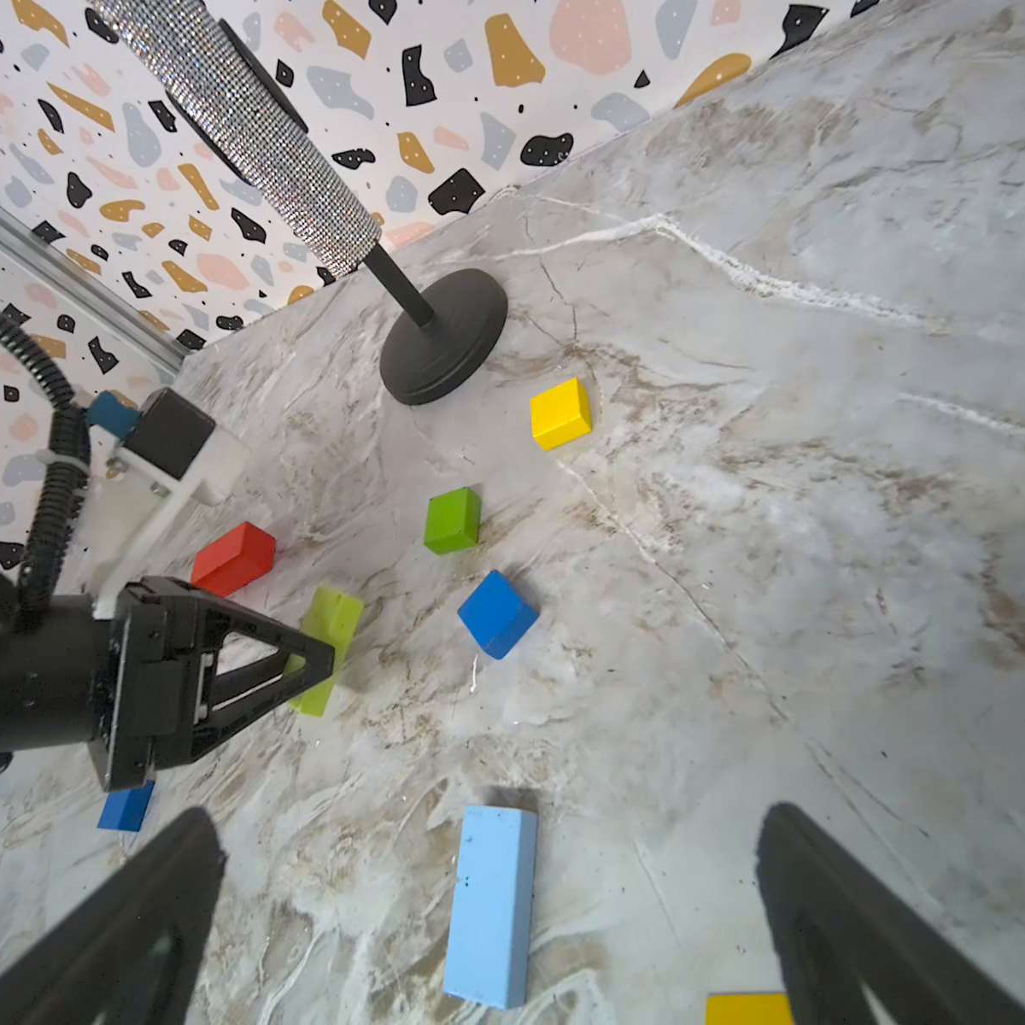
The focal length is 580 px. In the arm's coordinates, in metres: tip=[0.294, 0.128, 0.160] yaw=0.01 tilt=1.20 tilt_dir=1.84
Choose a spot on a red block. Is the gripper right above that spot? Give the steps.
Red block: at (234, 558)
Going straight down, the gripper lands at: (725, 907)
Gap right in the picture ≈ -0.296 m
Gap up in the picture ≈ 0.219 m
Picture right, in the arm's axes = (cos(yaw), sin(yaw)) = (cos(0.01), sin(0.01)) = (1.000, 0.010)
Picture up, in the arm's axes = (-sin(yaw), cos(yaw)) = (-0.010, 1.000)
Move = gap right × picture right + gap up × picture up = -0.296 × (1.000, 0.010) + 0.219 × (-0.010, 1.000) = (-0.298, 0.216) m
New position = tip + move = (0.294, 0.128) + (-0.298, 0.216) = (-0.004, 0.344) m
Length of the move = √((-0.298)² + 0.216²) = 0.368 m
Lined up (within 0.02 m)? 0.368 ≥ 0.02, so no
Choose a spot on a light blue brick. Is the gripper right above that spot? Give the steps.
Light blue brick: at (492, 906)
Going straight down, the gripper lands at: (725, 907)
Gap right in the picture ≈ -0.083 m
Gap up in the picture ≈ 0.004 m
Picture right, in the arm's axes = (cos(yaw), sin(yaw)) = (cos(0.01), sin(0.01)) = (1.000, 0.010)
Picture up, in the arm's axes = (-sin(yaw), cos(yaw)) = (-0.010, 1.000)
Move = gap right × picture right + gap up × picture up = -0.083 × (1.000, 0.010) + 0.004 × (-0.010, 1.000) = (-0.083, 0.003) m
New position = tip + move = (0.294, 0.128) + (-0.083, 0.003) = (0.211, 0.131) m
Length of the move = √((-0.083)² + 0.003²) = 0.083 m
Lined up (within 0.02 m)? 0.083 ≥ 0.02, so no
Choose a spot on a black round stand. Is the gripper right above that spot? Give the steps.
Black round stand: at (443, 338)
Going straight down, the gripper lands at: (725, 907)
Gap right in the picture ≈ -0.109 m
Gap up in the picture ≈ 0.329 m
Picture right, in the arm's axes = (cos(yaw), sin(yaw)) = (cos(0.01), sin(0.01)) = (1.000, 0.010)
Picture up, in the arm's axes = (-sin(yaw), cos(yaw)) = (-0.010, 1.000)
Move = gap right × picture right + gap up × picture up = -0.109 × (1.000, 0.010) + 0.329 × (-0.010, 1.000) = (-0.112, 0.328) m
New position = tip + move = (0.294, 0.128) + (-0.112, 0.328) = (0.182, 0.456) m
Length of the move = √((-0.112)² + 0.328²) = 0.347 m
Lined up (within 0.02 m)? 0.347 ≥ 0.02, so no
